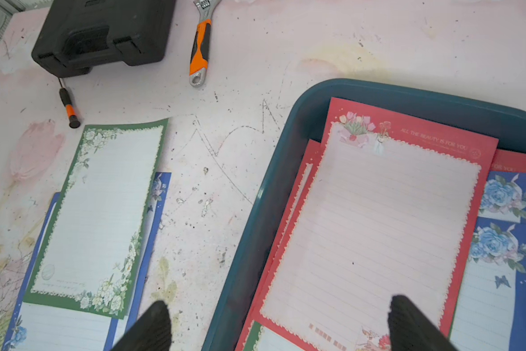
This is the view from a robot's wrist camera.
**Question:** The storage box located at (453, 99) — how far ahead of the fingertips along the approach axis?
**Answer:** Looks like 210 mm.

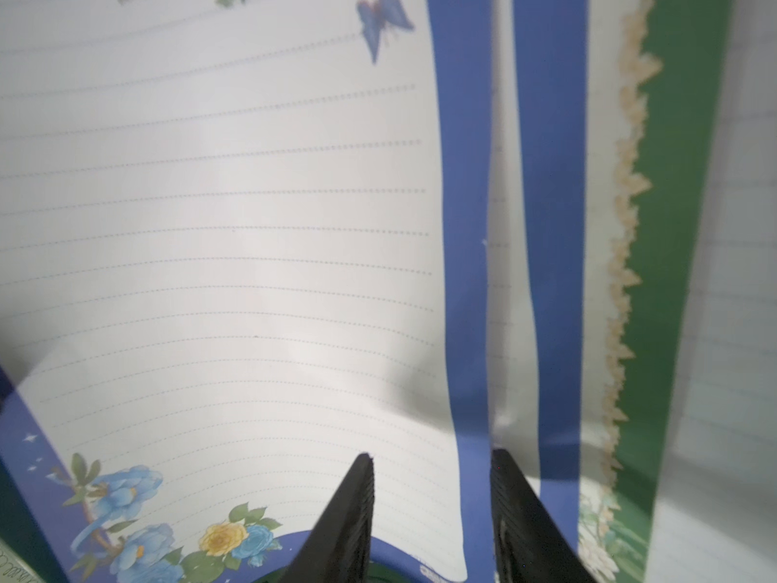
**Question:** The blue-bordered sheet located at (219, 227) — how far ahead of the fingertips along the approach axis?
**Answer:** Looks like 28 mm.

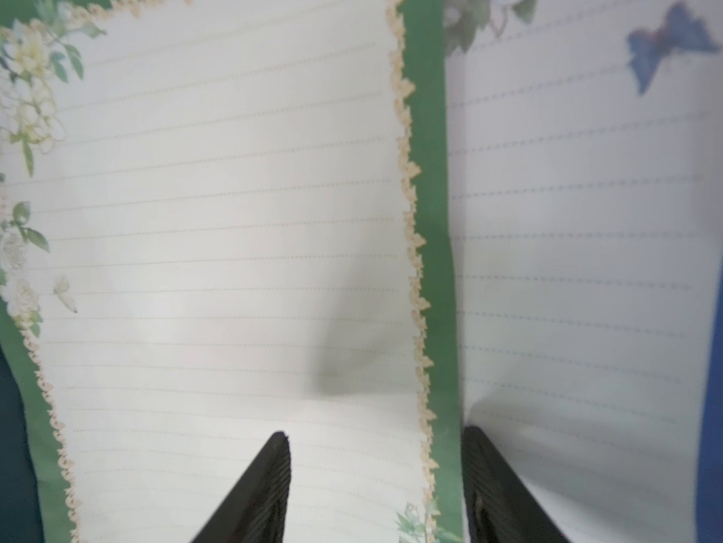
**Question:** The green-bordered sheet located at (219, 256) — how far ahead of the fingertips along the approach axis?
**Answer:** Looks like 25 mm.

